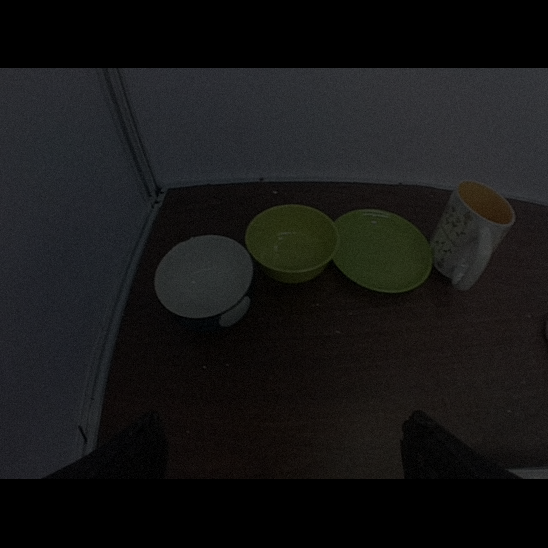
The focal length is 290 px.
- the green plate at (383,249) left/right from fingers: right 14.0cm
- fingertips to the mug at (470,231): 31.7cm
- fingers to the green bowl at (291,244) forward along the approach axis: 31.3cm
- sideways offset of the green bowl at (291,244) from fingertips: right 1.0cm
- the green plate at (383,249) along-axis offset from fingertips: 31.2cm
